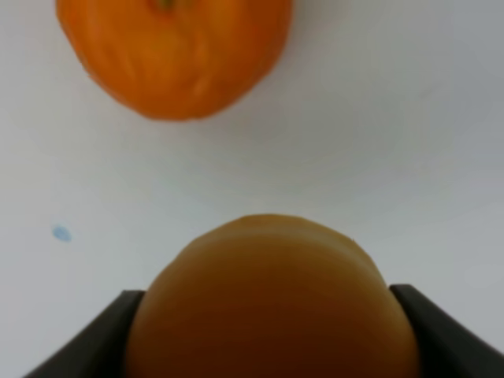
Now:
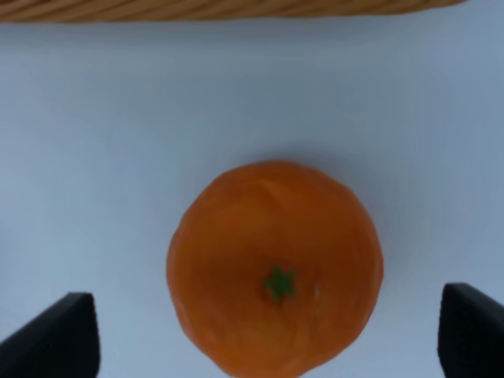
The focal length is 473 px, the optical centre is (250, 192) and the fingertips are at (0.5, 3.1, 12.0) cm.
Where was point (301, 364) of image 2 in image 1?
[212, 85]
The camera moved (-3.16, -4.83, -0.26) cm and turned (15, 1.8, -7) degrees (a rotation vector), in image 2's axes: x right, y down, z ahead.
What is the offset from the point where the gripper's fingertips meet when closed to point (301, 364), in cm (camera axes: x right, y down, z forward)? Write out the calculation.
Match in image 1: (212, 85)
Lens distortion: small
Corrected for the turn = (212, 85) rotated by (-15, -1.8, 7) degrees = (204, 206)
Shift in y = 206 − 364 = -158 px
Pixels from centre = 206 − 192 = 14 px
Depth = (focal length × move down − pixels from centre × move ahead) / shift = (473 × (-4.83) − 14 × (-0.26)) / (-158) = (-2284.59 − (-3.64)) / (-158) = -2280.95 / (-158) = 14.4 cm
Right of the camera = (x − centre x) × depth / focal length = (301 − 250) × 14.4 / 473 = 1.6 cm
Down from the camera = (y − centre y) × depth / focal length = (364 − 192) × 14.4 / 473 = 5.2 cm
Offset = (right, down, depth) − fingertips = (1.6, 5.2, 14.4) − (0.5, 3.1, 12.0) = (1.1, 2.1, 2.4) cm
If I closed now, would that point be between the fingertips? no
